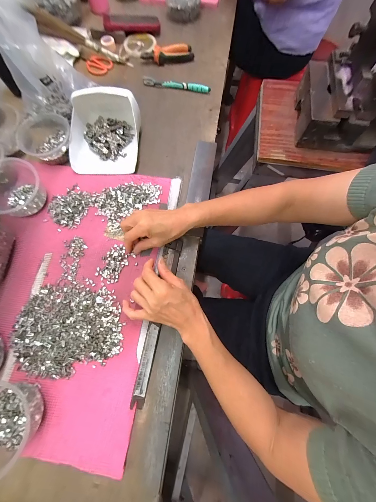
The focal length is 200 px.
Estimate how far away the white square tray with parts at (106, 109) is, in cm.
44.2
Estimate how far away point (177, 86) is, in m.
0.54
